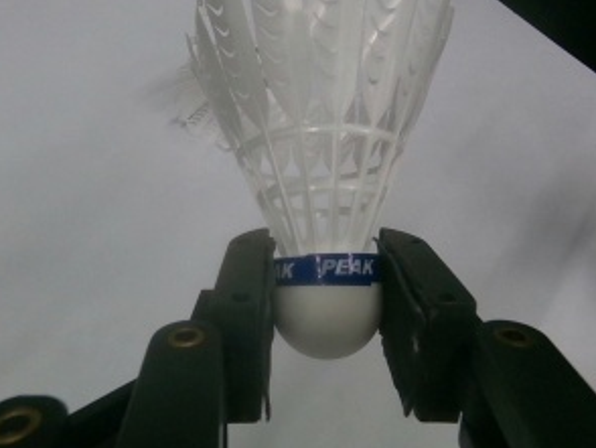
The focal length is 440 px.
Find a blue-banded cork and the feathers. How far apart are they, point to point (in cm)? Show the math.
Blue-banded cork: at (327, 319), depth: about 9.1 cm
Feathers: at (323, 118), depth: about 8.6 cm
Difference in the image plane: about 4.0 cm
Depth difference = 9.1 - 8.6 = 0.5 cm
Straight-line distance = sqrt(difference in the image plane^2 + depth difference^2) = sqrt(4.0^2 + 0.5^2) = 4.0 cm
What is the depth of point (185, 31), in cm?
32.8
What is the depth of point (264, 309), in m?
0.079
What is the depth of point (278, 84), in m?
0.085
